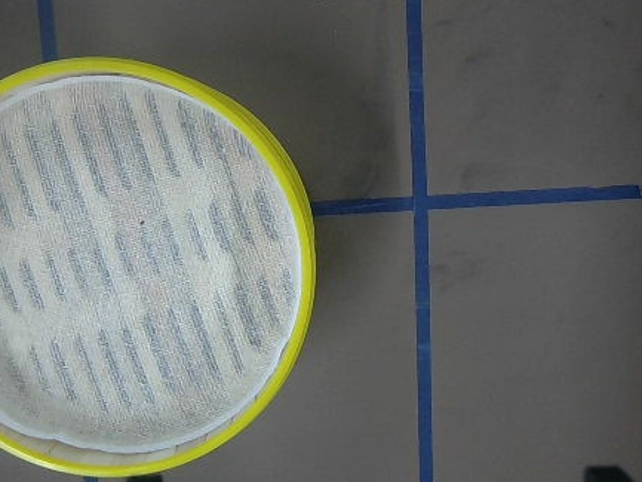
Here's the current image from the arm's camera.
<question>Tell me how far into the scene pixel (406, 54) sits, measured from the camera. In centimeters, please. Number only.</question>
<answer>45.5</answer>
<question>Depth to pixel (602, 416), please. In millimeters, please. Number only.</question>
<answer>499</answer>
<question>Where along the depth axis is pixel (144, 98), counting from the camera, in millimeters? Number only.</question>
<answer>372</answer>
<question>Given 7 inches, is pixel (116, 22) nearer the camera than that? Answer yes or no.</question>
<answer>No.</answer>
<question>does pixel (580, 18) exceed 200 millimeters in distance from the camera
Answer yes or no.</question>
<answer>Yes.</answer>
